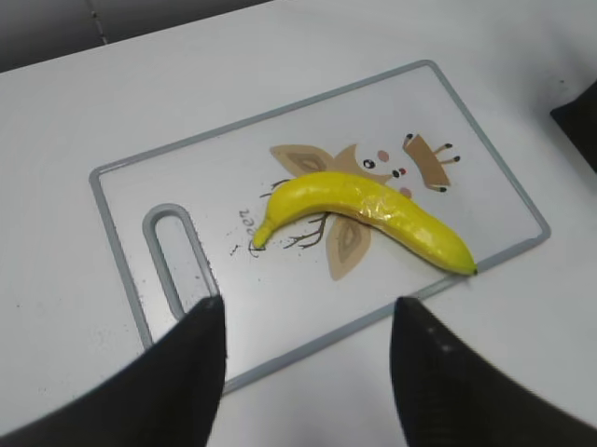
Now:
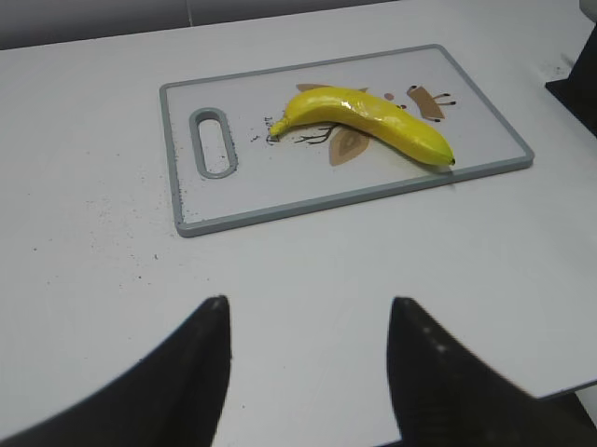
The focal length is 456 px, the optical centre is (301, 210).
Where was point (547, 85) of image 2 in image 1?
[553, 113]
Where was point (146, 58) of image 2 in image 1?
[55, 115]
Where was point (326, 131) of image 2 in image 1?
[318, 225]
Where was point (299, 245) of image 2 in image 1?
[318, 405]
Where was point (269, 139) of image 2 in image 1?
[251, 247]
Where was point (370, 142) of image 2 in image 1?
[372, 234]
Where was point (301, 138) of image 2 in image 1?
[291, 240]
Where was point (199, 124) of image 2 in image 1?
[155, 228]
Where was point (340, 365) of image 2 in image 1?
out of view
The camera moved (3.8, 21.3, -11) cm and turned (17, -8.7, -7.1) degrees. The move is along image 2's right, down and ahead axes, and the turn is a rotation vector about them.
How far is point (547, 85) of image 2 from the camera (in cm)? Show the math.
Match in image 1: (553, 113)
Lens distortion: small
Without the rotation = (553, 113) rotated by (-17, 8.7, 7.1) degrees = (652, 286)
Shift in y = 286 - 85 = 201 px
Pixels from centre = 286 - 210 = 76 px
Depth = (focal length * move down - pixels from centre * move ahead) / shift = (456 * 21.3 - 76 * (-11)) / 201 = (9712.8 - (-836)) / 201 = 10548.8 / 201 = 52.5 cm
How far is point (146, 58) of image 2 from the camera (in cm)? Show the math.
Match in image 1: (55, 115)
Lens distortion: small
Without the rotation = (55, 115) rotated by (-17, 8.7, 7.1) degrees = (147, 230)
Shift in y = 230 - 58 = 172 px
Pixels from centre = 230 - 210 = 20 px
Depth = (focal length * move down - pixels from centre * move ahead) / shift = (456 * 21.3 - 20 * (-11)) / 172 = (9712.8 - (-220)) / 172 = 9932.8 / 172 = 57.7 cm
